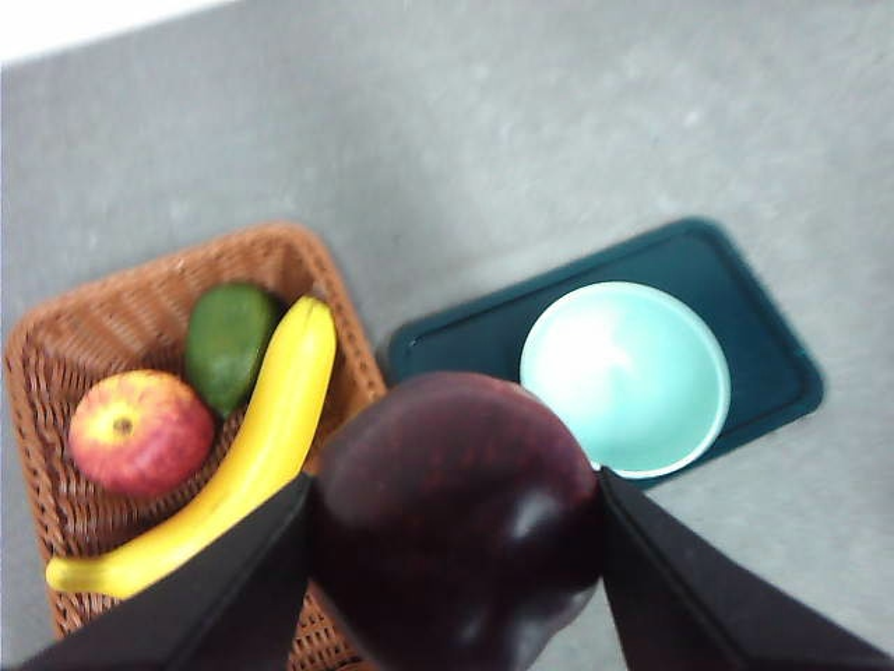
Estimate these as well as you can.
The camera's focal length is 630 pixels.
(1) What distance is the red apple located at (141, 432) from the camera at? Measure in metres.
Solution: About 0.343 m.
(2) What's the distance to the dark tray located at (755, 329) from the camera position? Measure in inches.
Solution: That's 17.8 in.
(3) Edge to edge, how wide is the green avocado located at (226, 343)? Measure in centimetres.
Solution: Roughly 4.7 cm.
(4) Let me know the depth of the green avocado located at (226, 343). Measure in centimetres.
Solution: That's 37.5 cm.
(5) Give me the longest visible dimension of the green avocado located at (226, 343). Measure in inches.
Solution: around 2.9 in
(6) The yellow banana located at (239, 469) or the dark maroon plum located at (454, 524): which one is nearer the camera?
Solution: Looks like the dark maroon plum.
